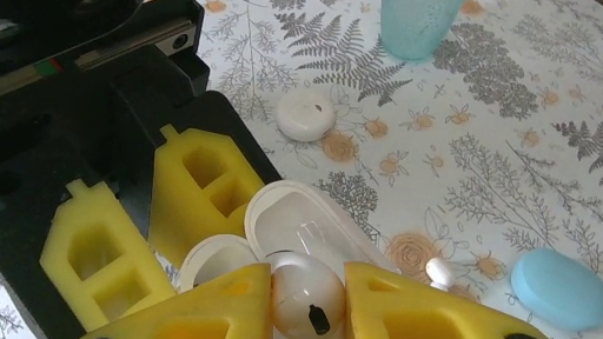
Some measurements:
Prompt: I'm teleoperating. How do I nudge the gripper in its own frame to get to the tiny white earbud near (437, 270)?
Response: Right by 3.6 in / down by 6.2 in / forward by 6.5 in

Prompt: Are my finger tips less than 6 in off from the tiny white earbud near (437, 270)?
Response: No

